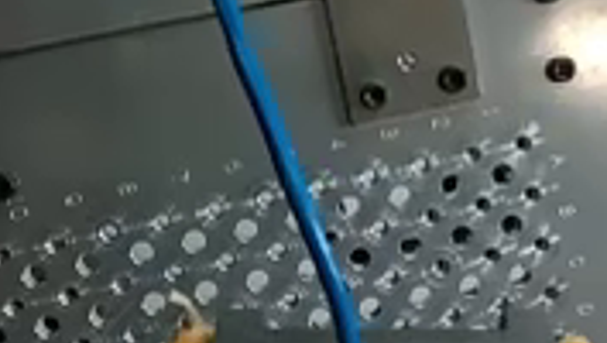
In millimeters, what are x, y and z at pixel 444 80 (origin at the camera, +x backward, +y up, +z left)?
(-380, 34, -52)

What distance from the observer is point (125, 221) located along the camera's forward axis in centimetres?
39.0

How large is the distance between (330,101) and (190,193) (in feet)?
0.207

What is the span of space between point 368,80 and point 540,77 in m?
0.066

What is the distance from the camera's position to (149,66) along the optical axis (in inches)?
15.18

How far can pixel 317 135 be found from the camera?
39.0 centimetres

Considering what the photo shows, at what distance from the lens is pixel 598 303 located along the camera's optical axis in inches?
15.68

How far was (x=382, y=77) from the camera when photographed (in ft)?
1.259

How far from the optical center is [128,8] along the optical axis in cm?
38.4

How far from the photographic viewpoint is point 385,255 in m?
0.394

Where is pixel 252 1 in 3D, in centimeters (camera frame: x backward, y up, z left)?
(-38.5, 6.2, 1.9)

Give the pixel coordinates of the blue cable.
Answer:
(245,46)

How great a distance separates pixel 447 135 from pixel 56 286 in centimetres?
15.7

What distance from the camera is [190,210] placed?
0.391 m

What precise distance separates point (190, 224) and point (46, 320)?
2.59 inches
